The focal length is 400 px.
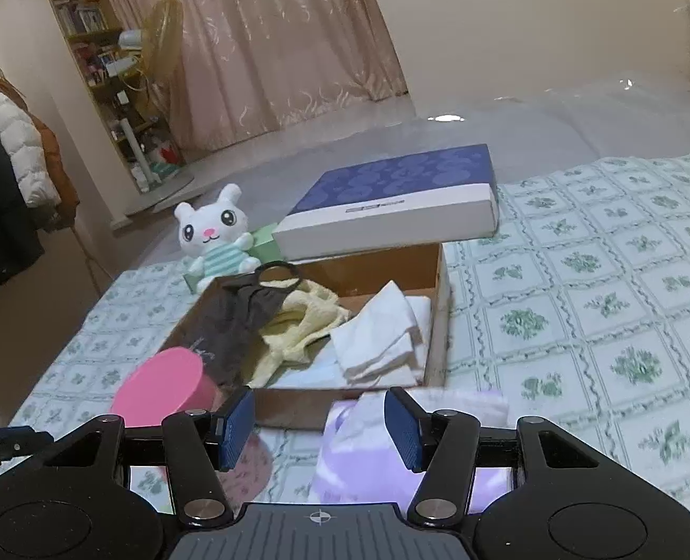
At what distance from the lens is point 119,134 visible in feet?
5.69

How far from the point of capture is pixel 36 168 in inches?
36.08

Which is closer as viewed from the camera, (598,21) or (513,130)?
(513,130)

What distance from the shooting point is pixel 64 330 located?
140.1 centimetres

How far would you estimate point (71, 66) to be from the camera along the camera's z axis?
1.42 m

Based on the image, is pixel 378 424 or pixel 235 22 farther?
pixel 235 22

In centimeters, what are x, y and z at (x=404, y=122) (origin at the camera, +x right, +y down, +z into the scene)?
(19.9, -51.7, 122.0)

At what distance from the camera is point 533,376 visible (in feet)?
1.08

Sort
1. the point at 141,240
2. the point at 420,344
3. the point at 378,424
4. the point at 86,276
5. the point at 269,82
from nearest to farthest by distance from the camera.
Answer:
the point at 378,424, the point at 420,344, the point at 86,276, the point at 141,240, the point at 269,82

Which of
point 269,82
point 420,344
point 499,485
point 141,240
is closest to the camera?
point 499,485

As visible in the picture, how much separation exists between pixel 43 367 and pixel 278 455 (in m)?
1.50

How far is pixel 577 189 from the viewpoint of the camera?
55.9 centimetres

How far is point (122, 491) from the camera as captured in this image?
2.25 inches

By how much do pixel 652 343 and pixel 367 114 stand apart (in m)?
1.57

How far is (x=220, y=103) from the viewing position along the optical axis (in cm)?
204.8

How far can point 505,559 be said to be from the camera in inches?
1.79

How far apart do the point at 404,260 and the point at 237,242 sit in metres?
0.30

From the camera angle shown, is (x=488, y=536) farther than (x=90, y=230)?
No

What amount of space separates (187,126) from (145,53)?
711mm

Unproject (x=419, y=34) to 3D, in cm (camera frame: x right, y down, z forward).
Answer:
(25.7, -81.9, 111.7)

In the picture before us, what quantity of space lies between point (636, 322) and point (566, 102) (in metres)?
0.94

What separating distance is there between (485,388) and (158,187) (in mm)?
1883

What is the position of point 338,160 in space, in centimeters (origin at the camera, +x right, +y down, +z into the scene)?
(-1.7, -34.1, 109.0)
